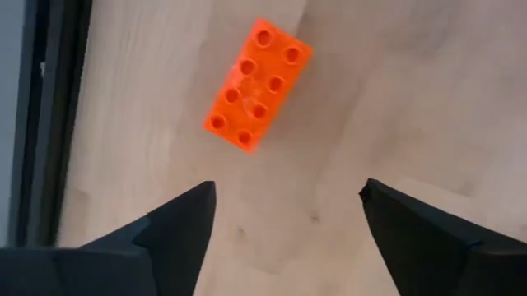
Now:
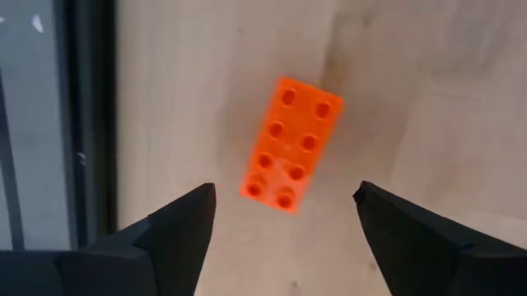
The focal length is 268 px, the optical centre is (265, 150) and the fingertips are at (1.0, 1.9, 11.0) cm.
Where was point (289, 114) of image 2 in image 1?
[261, 54]
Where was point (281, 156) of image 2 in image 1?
[248, 93]
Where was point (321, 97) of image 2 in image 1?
[294, 43]
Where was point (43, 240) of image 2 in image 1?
out of view
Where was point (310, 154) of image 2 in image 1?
[275, 95]
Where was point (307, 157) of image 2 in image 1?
[272, 97]
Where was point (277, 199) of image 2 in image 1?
[238, 135]
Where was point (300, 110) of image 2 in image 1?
[273, 52]
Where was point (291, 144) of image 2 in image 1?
[259, 83]
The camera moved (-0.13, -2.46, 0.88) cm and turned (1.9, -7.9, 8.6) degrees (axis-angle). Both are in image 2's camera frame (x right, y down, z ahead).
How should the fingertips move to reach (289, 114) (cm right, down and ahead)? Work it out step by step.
Match in image 1: (261, 54)
Lens distortion: small
With the camera's turn undone = (261, 54) rotated by (-1.9, 7.9, -8.6) degrees = (284, 62)
Parallax in y = 62 - 114 = -52 px
Pixels from centre = 62 - 150 = -88 px
Depth = (focal length * move down - pixels from centre * move ahead) / parallax = (268 * (-2.46) - (-88) * 0.88) / (-52) = (-659.28 - (-77.44)) / (-52) = -581.84 / (-52) = 11.2 cm
Right of the camera = (x - centre x) * depth / focal length = (289 - 265) * 11.2 / 268 = 1.0 cm
Down from the camera = (y - centre y) * depth / focal length = (114 - 150) * 11.2 / 268 = -1.5 cm
Offset = (right, down, depth) - fingertips = (1.0, -1.5, 11.2) - (1.0, 1.9, 11.0) = (0.0, -3.4, 0.2) cm
Between the fingers? no
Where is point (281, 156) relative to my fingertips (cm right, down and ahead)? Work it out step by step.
Match in image 1: (248, 93)
Lens distortion: small
With the camera's turn undone = (248, 93) rotated by (-1.9, 7.9, -8.6) degrees = (277, 103)
Parallax in y = 103 - 156 = -53 px
Pixels from centre = 103 - 150 = -47 px
Depth = (focal length * move down - pixels from centre * move ahead) / parallax = (268 * (-2.46) - (-47) * 0.88) / (-53) = (-659.28 - (-41.36)) / (-53) = -617.92 / (-53) = 11.7 cm
Right of the camera = (x - centre x) * depth / focal length = (281 - 265) * 11.7 / 268 = 0.7 cm
Down from the camera = (y - centre y) * depth / focal length = (156 - 150) * 11.7 / 268 = 0.3 cm
Offset = (right, down, depth) - fingertips = (0.7, 0.3, 11.7) - (1.0, 1.9, 11.0) = (-0.3, -1.6, 0.7) cm
Between the fingers? maybe
